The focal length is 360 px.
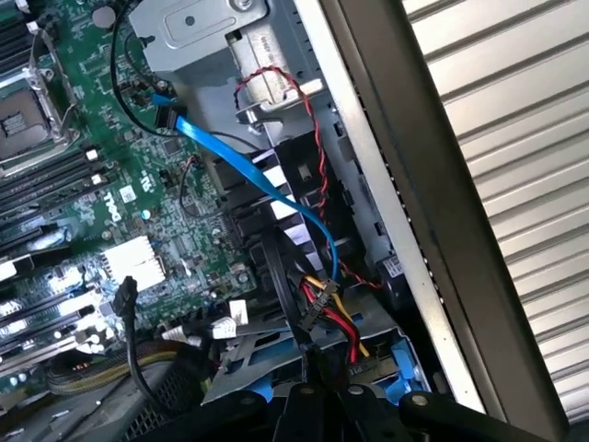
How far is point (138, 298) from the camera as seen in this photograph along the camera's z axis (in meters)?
0.33

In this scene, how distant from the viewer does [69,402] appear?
292 millimetres

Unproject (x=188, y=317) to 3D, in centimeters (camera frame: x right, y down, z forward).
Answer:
(-9.3, 8.1, 31.8)

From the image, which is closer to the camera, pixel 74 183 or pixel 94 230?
pixel 74 183

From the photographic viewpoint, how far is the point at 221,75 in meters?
0.27

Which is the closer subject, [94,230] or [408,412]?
[408,412]

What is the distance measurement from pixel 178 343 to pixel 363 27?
232mm

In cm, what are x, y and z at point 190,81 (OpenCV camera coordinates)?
(-7.3, -10.2, 25.7)

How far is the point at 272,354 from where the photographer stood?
218 millimetres

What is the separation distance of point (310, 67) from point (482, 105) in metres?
0.19

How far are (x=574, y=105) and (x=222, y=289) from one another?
1.183 feet

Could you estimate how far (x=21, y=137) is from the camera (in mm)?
317

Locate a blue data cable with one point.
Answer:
(249, 165)

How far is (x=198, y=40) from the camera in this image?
0.755 ft

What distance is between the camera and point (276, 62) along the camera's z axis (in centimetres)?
23.0

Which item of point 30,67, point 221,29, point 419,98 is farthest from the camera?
point 30,67

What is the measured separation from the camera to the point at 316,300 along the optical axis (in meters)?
0.15

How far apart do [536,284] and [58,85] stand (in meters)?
0.47
